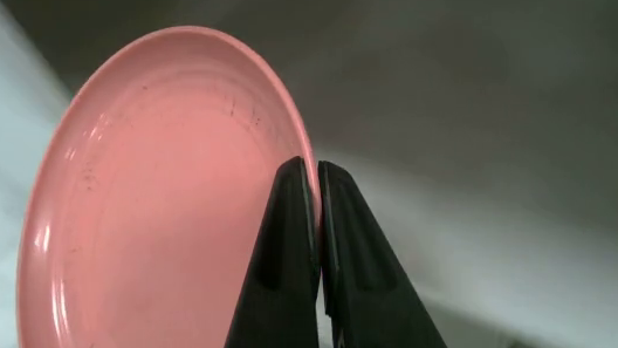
1. Can you measure pixel (294, 287) to pixel (90, 162)?
[A] 28.8 cm
[B] 14.9 cm
B
2. Compute the depth of pixel (486, 258) in camera coordinates.
[A] 13.8 cm
[B] 26.4 cm
B
3. From the camera, how far is pixel (294, 287)?
[A] 40.7 cm
[B] 13.5 cm
[C] 23.4 cm
[D] 7.7 cm
D
4. Would you say pixel (183, 73) lies more than 8 cm from where the camera is?
[A] Yes
[B] No
A
5. Work out how far pixel (136, 278) is from the camera's viewpoint.
[A] 7.4 cm
[B] 16.2 cm
B
6. Identify whichever of pixel (478, 250) and pixel (171, 127) lies farther from the camera.
[A] pixel (478, 250)
[B] pixel (171, 127)
A
